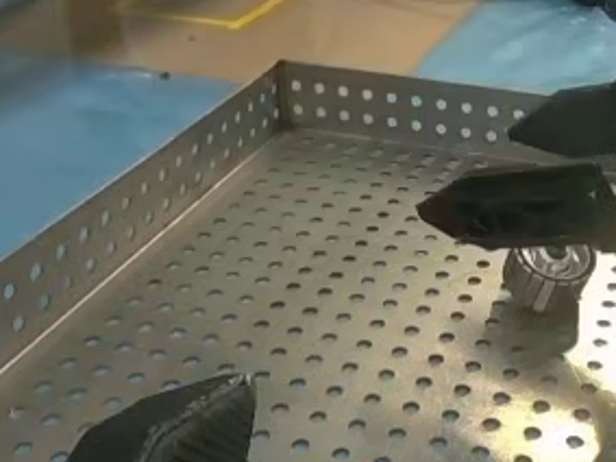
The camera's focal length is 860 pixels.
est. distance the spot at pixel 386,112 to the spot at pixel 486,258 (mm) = 144
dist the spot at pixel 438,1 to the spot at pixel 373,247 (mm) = 393
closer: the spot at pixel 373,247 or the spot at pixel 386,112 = spot at pixel 373,247
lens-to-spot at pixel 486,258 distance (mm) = 389
